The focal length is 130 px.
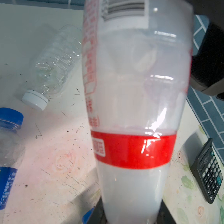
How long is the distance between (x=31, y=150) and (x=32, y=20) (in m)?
0.252

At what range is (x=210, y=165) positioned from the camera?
34.7cm

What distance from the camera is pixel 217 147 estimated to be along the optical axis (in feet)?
1.572

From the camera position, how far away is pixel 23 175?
0.206 metres

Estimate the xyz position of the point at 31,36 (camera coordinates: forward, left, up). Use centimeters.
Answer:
(29.5, 15.7, 13.9)

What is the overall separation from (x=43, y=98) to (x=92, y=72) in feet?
0.652

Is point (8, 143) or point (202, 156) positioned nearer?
point (8, 143)

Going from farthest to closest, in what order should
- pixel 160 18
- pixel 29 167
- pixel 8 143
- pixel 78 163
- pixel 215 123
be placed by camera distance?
1. pixel 215 123
2. pixel 78 163
3. pixel 29 167
4. pixel 8 143
5. pixel 160 18

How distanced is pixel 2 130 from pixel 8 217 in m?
0.109

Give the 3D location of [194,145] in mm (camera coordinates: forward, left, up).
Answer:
(387, -271, -103)

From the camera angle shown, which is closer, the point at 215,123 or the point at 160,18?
the point at 160,18

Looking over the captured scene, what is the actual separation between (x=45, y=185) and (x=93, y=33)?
0.742 feet

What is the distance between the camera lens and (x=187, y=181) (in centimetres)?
32.2

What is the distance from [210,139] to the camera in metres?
0.360

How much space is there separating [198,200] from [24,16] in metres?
0.581

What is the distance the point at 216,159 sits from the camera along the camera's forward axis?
1.228 feet

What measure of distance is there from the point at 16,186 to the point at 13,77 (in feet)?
0.545

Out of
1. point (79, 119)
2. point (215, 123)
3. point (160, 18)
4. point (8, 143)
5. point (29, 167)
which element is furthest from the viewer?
point (215, 123)

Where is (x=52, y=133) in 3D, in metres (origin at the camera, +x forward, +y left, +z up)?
(0.242, 0.102, -0.037)

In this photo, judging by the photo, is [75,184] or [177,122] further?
[75,184]

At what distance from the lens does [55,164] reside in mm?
226

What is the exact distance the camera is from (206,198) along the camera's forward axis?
1.055ft

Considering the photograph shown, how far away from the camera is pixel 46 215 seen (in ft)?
0.646
